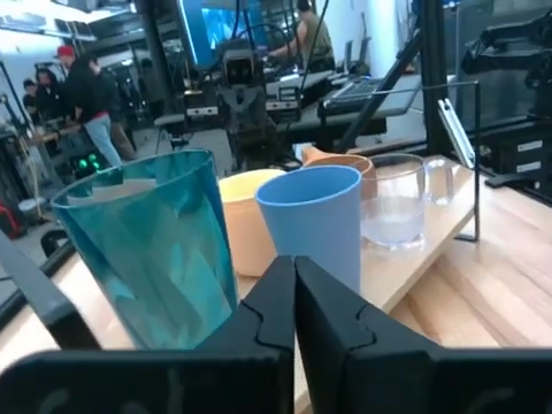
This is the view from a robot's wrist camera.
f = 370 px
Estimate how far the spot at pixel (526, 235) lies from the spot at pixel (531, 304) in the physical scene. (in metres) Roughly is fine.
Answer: About 0.13 m.
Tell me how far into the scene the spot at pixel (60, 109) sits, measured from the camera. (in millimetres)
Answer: About 4146 mm.
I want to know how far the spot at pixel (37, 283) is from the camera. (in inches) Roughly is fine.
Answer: About 6 in.
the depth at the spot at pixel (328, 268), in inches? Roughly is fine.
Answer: About 11 in.
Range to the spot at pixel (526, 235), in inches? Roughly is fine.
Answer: About 17 in.
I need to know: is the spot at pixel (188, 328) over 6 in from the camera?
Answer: Yes.
